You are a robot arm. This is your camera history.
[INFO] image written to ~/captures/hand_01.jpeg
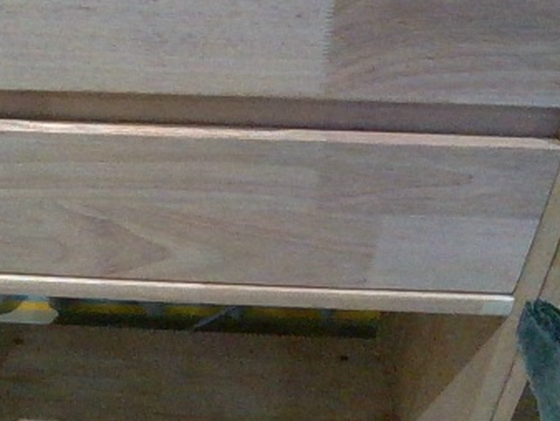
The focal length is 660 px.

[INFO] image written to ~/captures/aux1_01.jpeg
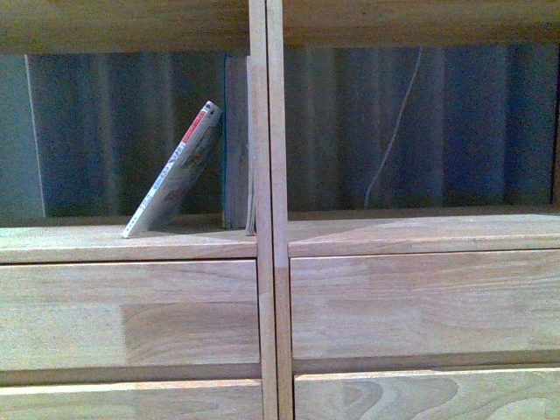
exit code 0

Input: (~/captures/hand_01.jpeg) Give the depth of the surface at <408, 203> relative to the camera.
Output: 47.4 cm
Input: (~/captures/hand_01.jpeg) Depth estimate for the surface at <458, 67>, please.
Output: 41.7 cm
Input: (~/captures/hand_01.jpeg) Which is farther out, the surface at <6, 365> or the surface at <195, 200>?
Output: the surface at <6, 365>
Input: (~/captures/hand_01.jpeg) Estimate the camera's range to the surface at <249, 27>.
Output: 39.3 cm
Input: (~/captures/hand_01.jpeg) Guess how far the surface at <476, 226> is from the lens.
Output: 49.0 cm
